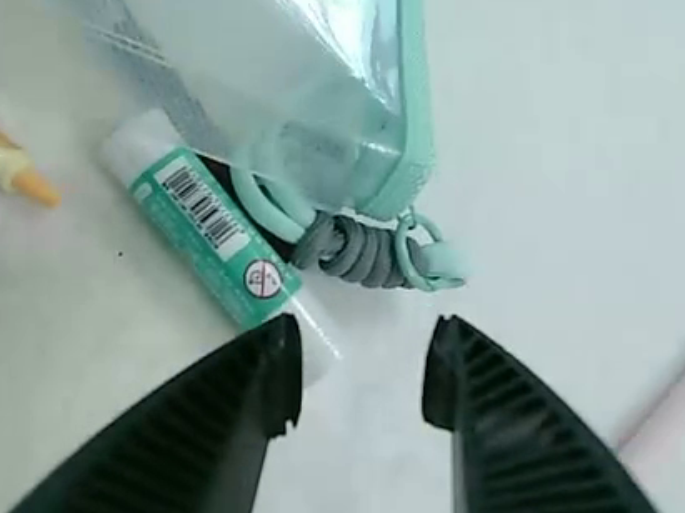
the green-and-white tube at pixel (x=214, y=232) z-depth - 7 in.
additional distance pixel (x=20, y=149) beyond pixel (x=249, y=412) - 3 in.
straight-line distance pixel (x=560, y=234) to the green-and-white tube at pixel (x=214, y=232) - 5 in.
